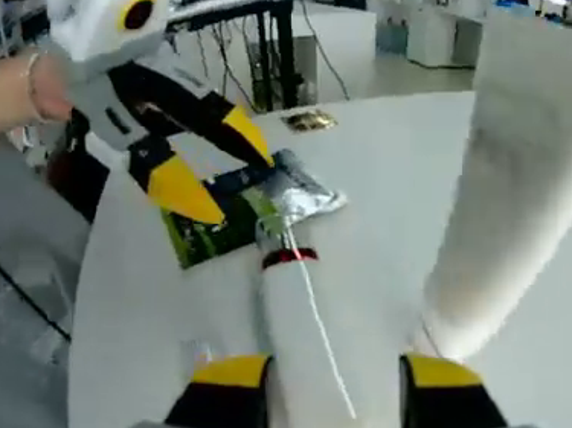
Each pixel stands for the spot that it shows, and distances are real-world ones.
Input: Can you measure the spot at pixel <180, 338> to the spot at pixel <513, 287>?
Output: They're about 197 mm apart.
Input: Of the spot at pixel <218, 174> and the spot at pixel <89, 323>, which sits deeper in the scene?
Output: The spot at pixel <218, 174> is deeper.
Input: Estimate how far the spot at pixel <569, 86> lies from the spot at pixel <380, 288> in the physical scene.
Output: Estimated: 185 mm.
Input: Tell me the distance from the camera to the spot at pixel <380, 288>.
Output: That's 215 mm.
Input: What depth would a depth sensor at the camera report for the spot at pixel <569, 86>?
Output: The camera is 53 mm from the spot at pixel <569, 86>.
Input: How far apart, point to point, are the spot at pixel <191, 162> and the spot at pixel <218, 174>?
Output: It's about 54 mm.
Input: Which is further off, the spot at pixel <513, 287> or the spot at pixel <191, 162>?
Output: Farther: the spot at pixel <191, 162>
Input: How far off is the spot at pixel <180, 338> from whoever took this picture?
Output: It's 199 mm away.
